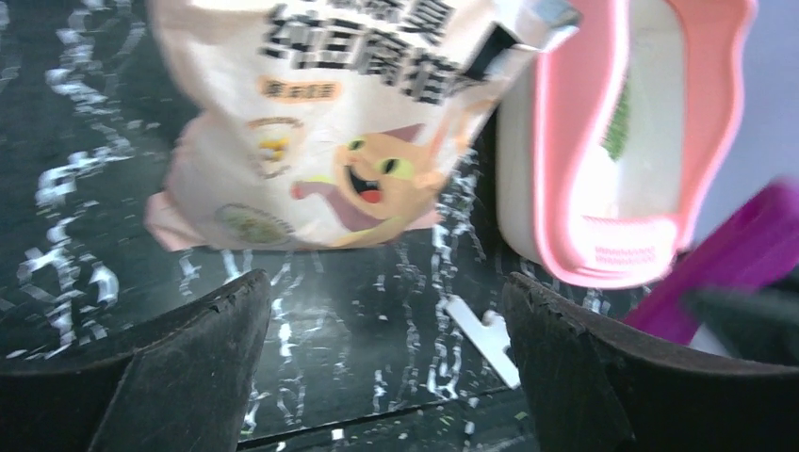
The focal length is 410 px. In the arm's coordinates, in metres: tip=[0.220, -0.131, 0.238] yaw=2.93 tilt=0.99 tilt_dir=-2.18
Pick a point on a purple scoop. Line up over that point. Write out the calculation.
Purple scoop: pixel (747, 254)
Where the gripper would land: (268, 254)
Gap right in the image ≈ 0.128 m
Gap up in the image ≈ 0.009 m
Image right, in the arm's axes = (cos(yaw), sin(yaw)) = (cos(2.93), sin(2.93)) = (-0.978, 0.210)
Image up, in the arm's axes = (-sin(yaw), cos(yaw)) = (-0.210, -0.978)
Move = gap right × image right + gap up × image up = 0.128 × (-0.978, 0.210) + 0.009 × (-0.210, -0.978) = (-0.127, 0.018) m
New position = tip + move = (0.220, -0.131) + (-0.127, 0.018) = (0.093, -0.113) m
Length of the move = √((-0.127)² + 0.018²) = 0.128 m
Lined up already (within 0.02 m)? 0.128 ≥ 0.02, so no
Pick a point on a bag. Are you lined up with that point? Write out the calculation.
Bag: pixel (345, 89)
Where the gripper would land: (268, 254)
Gap right in the image ≈ 0.019 m
Gap up in the image ≈ 0.097 m
Image right, in the arm's axes = (cos(yaw), sin(yaw)) = (cos(2.93), sin(2.93)) = (-0.978, 0.210)
Image up, in the arm's axes = (-sin(yaw), cos(yaw)) = (-0.210, -0.978)
Move = gap right × image right + gap up × image up = 0.019 × (-0.978, 0.210) + 0.097 × (-0.210, -0.978) = (-0.039, -0.091) m
New position = tip + move = (0.220, -0.131) + (-0.039, -0.091) = (0.181, -0.222) m
Length of the move = √((-0.039)² + (-0.091)²) = 0.099 m
Lined up (within 0.02 m)? 0.099 ≥ 0.02, so no
